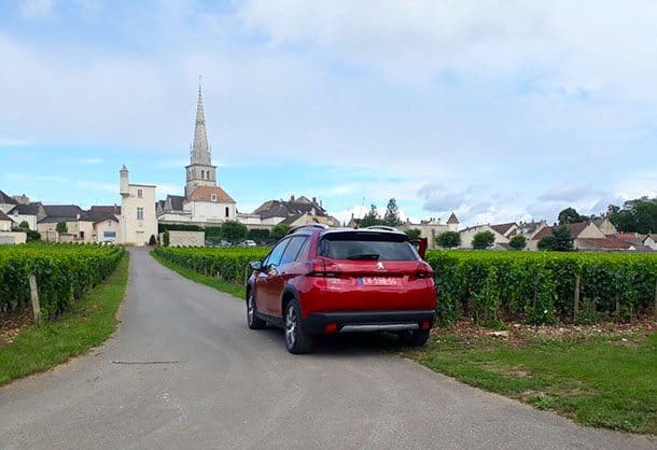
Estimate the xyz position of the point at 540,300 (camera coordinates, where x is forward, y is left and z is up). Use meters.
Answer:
(10.83, -4.03, -1.45)

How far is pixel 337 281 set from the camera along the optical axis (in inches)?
307

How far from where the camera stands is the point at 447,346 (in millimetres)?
8742

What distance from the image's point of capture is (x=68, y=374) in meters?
7.09

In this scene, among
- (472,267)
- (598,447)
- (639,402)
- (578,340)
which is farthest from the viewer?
(472,267)

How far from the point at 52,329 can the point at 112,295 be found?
8282 millimetres

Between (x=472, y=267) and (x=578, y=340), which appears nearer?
(x=578, y=340)

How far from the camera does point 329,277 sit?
783 centimetres

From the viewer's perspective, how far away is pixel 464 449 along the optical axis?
176 inches

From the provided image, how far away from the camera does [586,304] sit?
36.2 ft

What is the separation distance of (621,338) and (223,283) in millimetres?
18855

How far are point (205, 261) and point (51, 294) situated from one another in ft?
74.0

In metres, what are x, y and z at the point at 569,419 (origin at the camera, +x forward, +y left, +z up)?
(5.09, -2.15, -1.74)

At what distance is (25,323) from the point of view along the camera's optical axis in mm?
10836

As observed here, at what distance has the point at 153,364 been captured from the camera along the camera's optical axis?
25.2ft

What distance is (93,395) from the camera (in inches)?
239

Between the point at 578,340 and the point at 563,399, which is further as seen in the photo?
the point at 578,340

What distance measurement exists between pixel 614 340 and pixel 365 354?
4.22 meters

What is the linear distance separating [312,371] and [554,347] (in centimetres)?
385

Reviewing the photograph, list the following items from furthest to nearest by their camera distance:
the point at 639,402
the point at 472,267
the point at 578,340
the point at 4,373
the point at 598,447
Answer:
the point at 472,267
the point at 578,340
the point at 4,373
the point at 639,402
the point at 598,447

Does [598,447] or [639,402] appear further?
[639,402]

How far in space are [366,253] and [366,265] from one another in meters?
0.23

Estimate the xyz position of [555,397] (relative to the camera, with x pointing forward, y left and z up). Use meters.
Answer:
(5.70, -2.27, -1.73)
